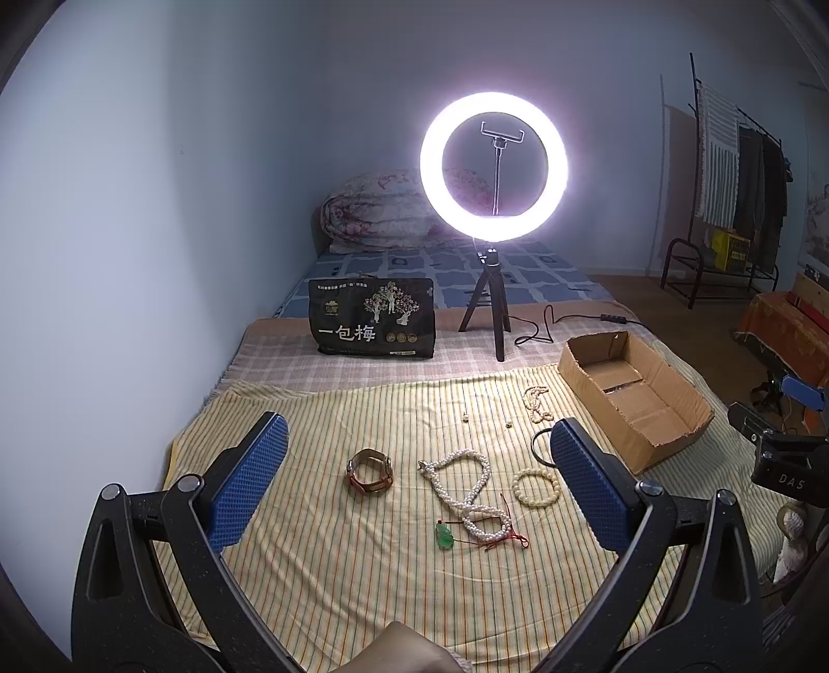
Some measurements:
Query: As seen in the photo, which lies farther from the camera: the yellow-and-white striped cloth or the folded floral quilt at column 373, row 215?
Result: The folded floral quilt.
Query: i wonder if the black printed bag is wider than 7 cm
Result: Yes.
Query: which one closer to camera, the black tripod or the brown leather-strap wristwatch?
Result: The brown leather-strap wristwatch.
